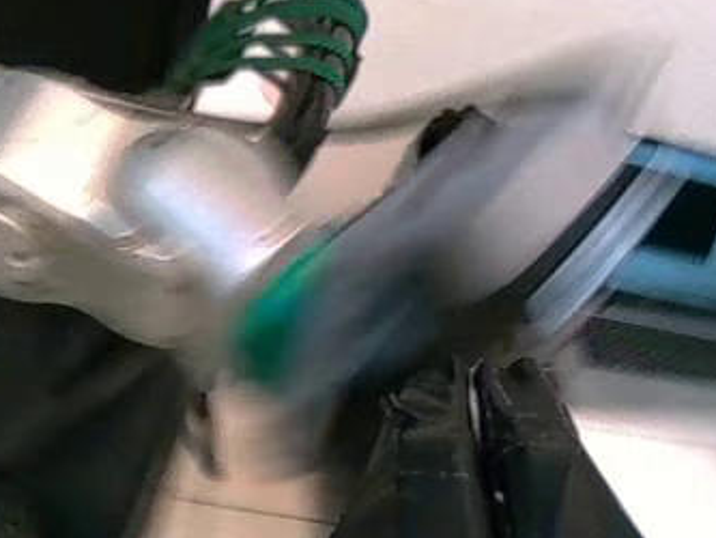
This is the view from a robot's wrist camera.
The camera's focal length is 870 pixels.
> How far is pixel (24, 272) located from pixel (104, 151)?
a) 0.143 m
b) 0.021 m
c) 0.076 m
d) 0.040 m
d
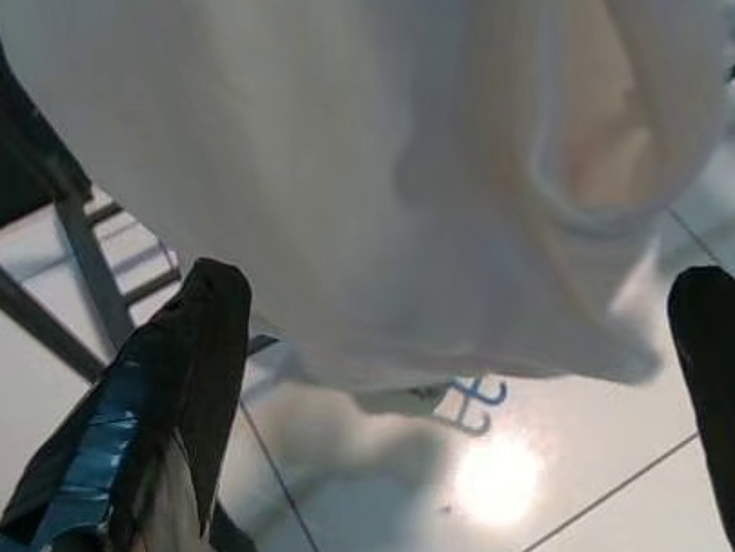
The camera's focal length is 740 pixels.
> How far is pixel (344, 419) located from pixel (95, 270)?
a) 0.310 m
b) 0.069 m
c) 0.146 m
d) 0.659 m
a
